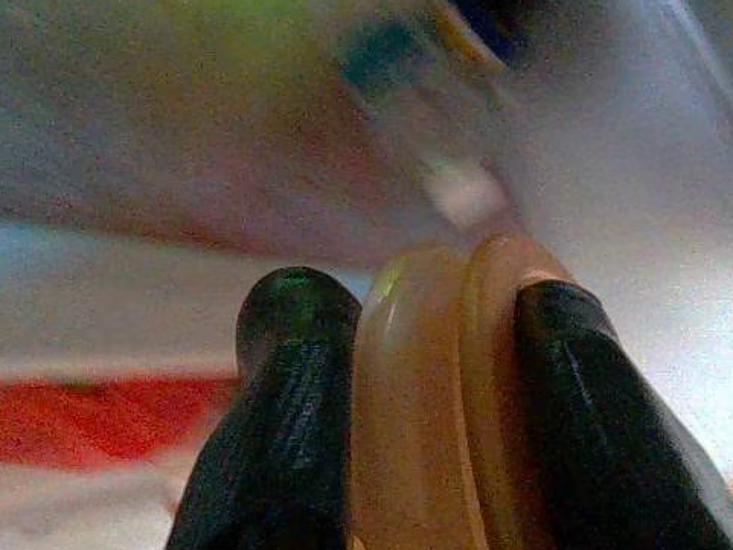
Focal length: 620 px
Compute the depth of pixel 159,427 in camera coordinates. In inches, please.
The z-distance from the camera to pixel 159,427 is 11 inches.
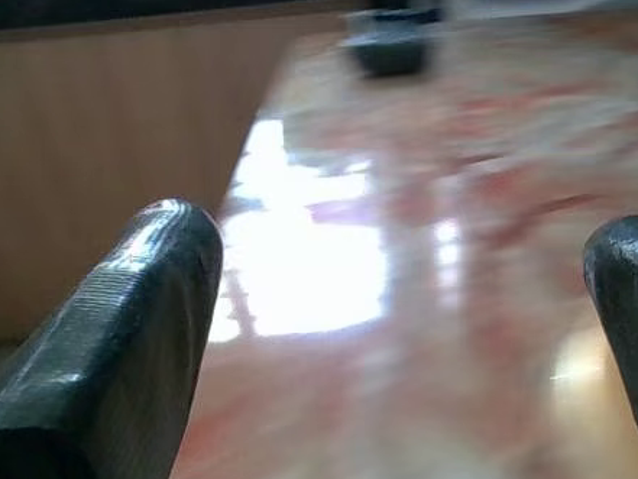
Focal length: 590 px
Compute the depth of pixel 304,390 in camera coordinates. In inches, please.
The z-distance from the camera to pixel 304,390 is 9 inches.
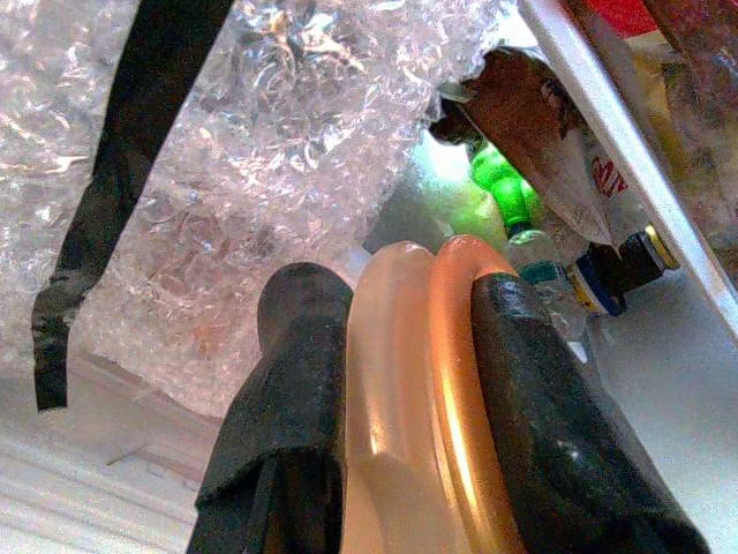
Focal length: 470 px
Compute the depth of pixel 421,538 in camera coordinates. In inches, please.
The z-distance from the camera to pixel 421,538 is 3 inches.
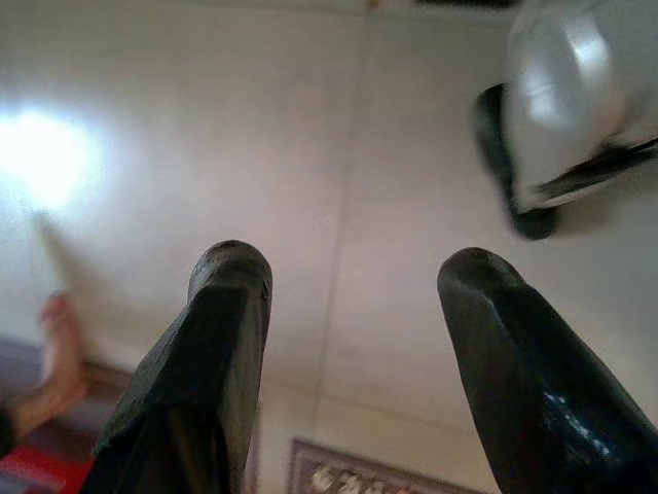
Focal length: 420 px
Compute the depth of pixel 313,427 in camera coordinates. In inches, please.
The z-distance from the camera to pixel 313,427 is 28 inches.
